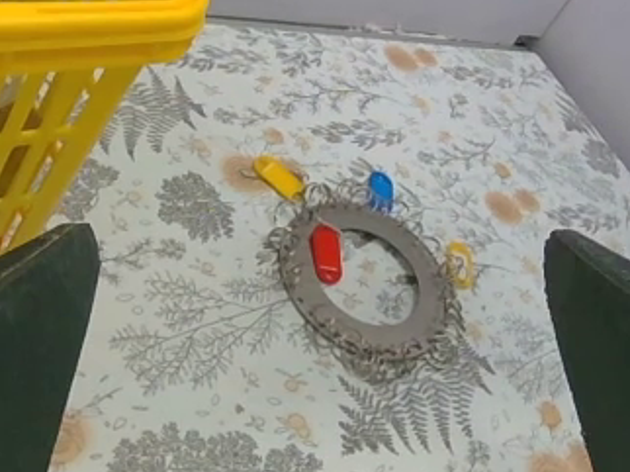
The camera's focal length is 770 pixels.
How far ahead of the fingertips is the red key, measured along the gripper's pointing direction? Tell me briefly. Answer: 9.3 in forward.
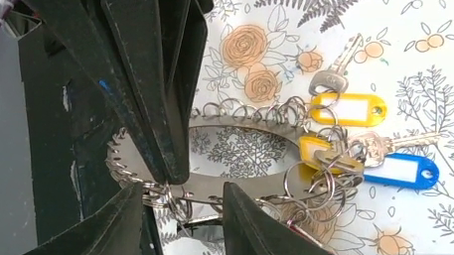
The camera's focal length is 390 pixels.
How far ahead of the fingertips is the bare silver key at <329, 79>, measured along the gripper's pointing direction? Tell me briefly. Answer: 5.2 in forward.
